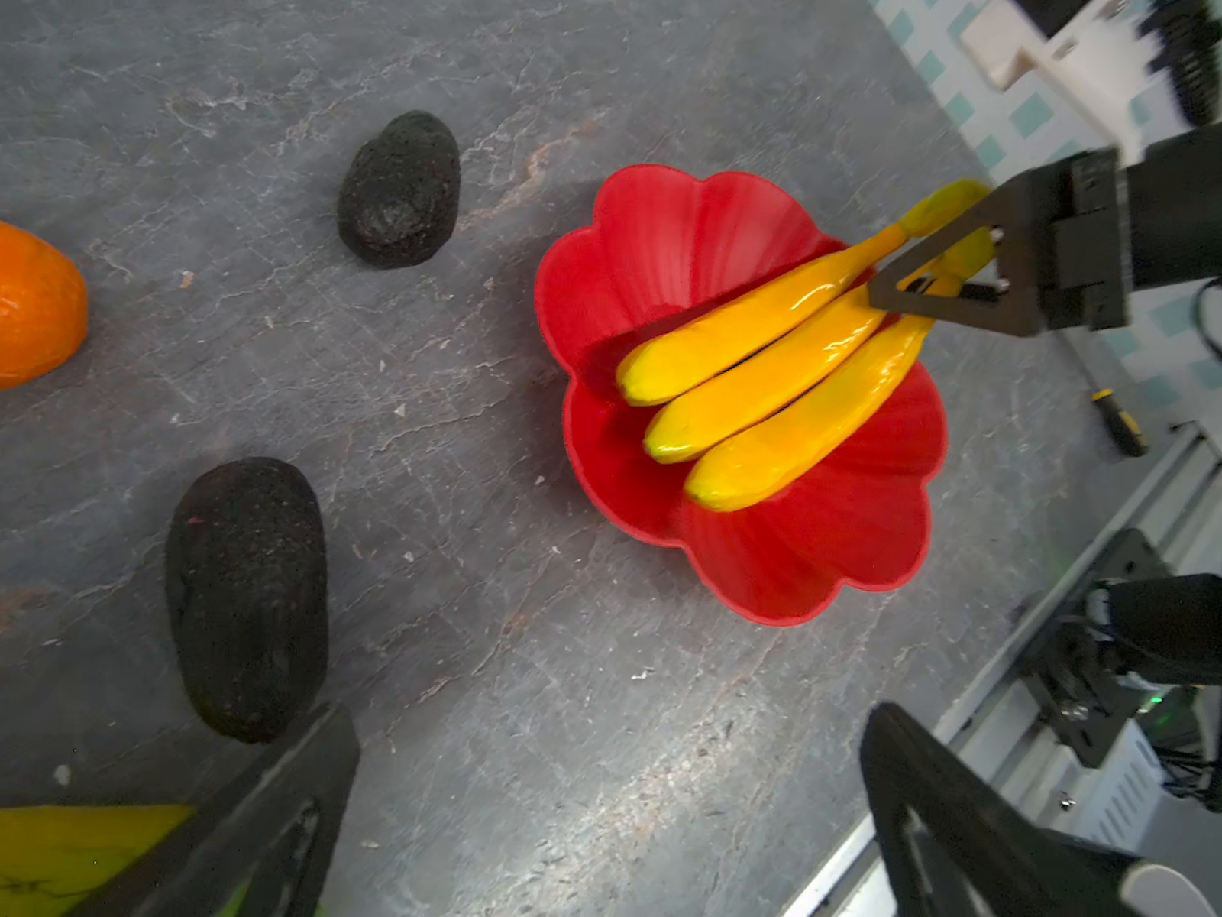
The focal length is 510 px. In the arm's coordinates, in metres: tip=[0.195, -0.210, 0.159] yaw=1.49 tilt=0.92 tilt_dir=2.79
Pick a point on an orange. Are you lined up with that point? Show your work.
Orange: at (13, 294)
Going straight down, the gripper lands at: (481, 707)
Gap right in the picture ≈ -0.184 m
Gap up in the picture ≈ 0.132 m
Picture right, in the arm's axes = (cos(yaw), sin(yaw)) = (cos(1.49), sin(1.49)) = (0.081, 0.997)
Picture up, in the arm's axes = (-sin(yaw), cos(yaw)) = (-0.997, 0.081)
Move = gap right × picture right + gap up × picture up = -0.184 × (0.081, 0.997) + 0.132 × (-0.997, 0.081) = (-0.147, -0.173) m
Goal = tip + move = (0.195, -0.210) + (-0.147, -0.173) = (0.048, -0.383) m
Length of the move = √((-0.147)² + (-0.173)²) = 0.227 m
Lined up (within 0.02 m)? 0.227 ≥ 0.02, so no
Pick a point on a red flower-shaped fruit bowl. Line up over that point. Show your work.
Red flower-shaped fruit bowl: at (685, 240)
Going straight down, the gripper lands at: (481, 707)
Gap right in the picture ≈ 0.101 m
Gap up in the picture ≈ 0.250 m
Picture right, in the arm's axes = (cos(yaw), sin(yaw)) = (cos(1.49), sin(1.49)) = (0.081, 0.997)
Picture up, in the arm's axes = (-sin(yaw), cos(yaw)) = (-0.997, 0.081)
Move = gap right × picture right + gap up × picture up = 0.101 × (0.081, 0.997) + 0.250 × (-0.997, 0.081) = (-0.241, 0.121) m
Goal = tip + move = (0.195, -0.210) + (-0.241, 0.121) = (-0.046, -0.089) m
Length of the move = √((-0.241)² + 0.121²) = 0.270 m
Already lined up (within 0.02 m)? 0.270 ≥ 0.02, so no
